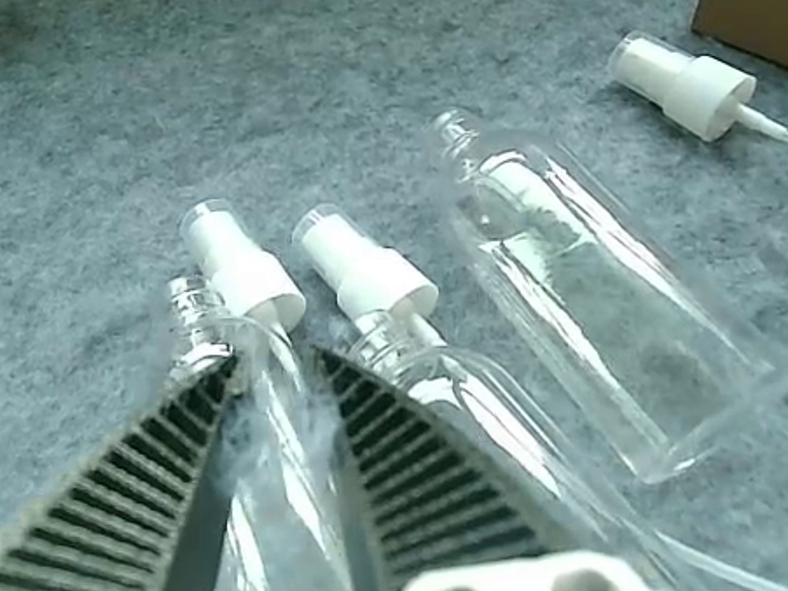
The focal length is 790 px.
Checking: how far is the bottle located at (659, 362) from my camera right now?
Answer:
Estimated at 21.0 cm.
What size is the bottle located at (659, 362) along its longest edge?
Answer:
About 13.1 cm, I think.
